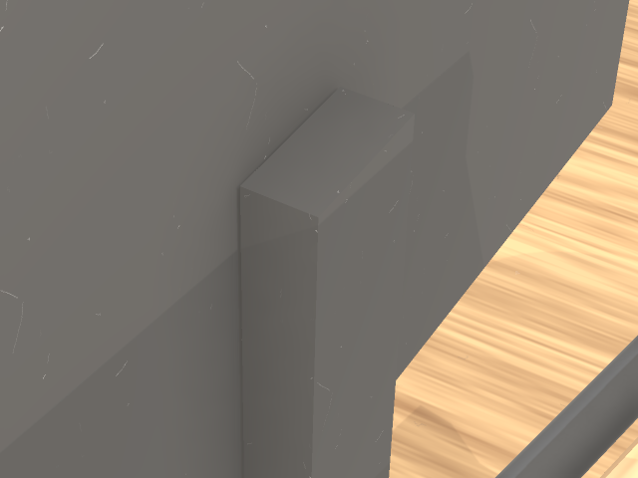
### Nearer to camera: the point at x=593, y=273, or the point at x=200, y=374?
point at x=200, y=374

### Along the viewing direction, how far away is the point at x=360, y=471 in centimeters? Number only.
57.0

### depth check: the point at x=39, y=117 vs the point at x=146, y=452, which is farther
point at x=146, y=452

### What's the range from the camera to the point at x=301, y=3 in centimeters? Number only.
46.6

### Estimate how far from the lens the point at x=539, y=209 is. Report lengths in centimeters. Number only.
90.1

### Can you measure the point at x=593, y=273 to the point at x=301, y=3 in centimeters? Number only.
43.1

